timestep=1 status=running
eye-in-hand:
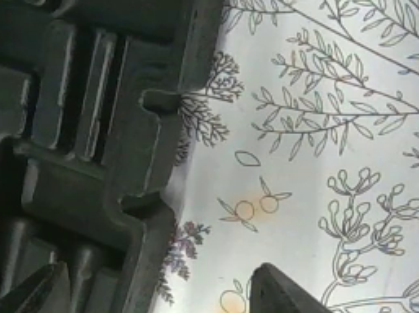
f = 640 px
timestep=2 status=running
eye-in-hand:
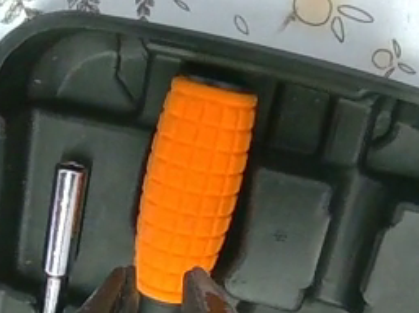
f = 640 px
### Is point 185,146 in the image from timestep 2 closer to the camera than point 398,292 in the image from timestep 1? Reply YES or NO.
YES

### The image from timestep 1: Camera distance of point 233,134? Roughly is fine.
22 centimeters

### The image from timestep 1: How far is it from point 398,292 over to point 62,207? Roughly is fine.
12 centimeters

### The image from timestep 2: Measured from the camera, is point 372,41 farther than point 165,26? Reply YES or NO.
YES

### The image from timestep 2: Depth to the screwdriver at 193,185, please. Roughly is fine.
17 centimeters

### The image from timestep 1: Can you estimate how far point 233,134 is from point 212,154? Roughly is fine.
1 centimeter

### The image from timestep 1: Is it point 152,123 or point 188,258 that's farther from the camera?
point 188,258

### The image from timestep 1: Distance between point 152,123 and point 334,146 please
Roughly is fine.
6 centimeters

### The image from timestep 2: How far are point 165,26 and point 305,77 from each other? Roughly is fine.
4 centimeters

